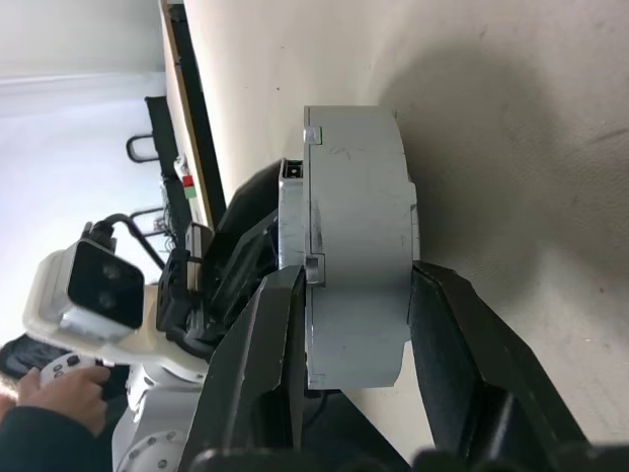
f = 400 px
the housing at (359,214) depth (from camera): 4 in
distance camera to pixel (423,15): 5 in
the housing at (359,214) / pixel (600,127) distance: 2 in
more distant: pixel (540,380) or pixel (523,22): pixel (523,22)
